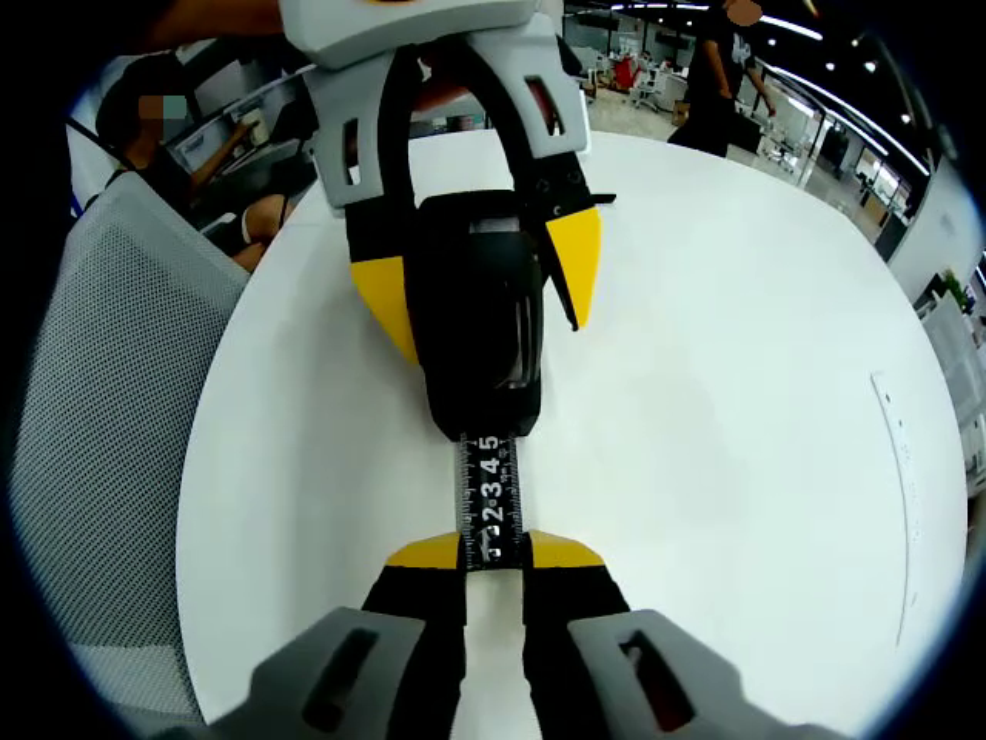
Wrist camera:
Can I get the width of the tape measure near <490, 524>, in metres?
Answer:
Maybe 0.023 metres.
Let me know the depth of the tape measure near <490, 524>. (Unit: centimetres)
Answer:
Somewhere near 11.5 centimetres.
